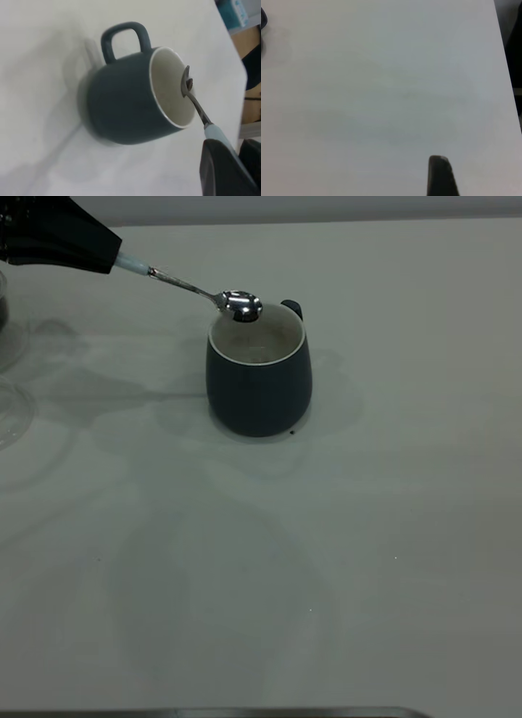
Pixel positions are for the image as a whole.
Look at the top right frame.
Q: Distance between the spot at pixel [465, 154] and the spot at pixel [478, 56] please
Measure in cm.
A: 22.1 cm
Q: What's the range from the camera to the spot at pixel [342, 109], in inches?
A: 20.2 in
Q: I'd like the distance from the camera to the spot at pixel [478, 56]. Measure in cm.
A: 60.3 cm
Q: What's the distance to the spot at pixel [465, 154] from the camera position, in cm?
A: 49.3 cm
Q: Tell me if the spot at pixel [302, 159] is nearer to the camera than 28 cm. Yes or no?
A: No
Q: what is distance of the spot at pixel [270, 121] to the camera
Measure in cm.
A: 49.0 cm
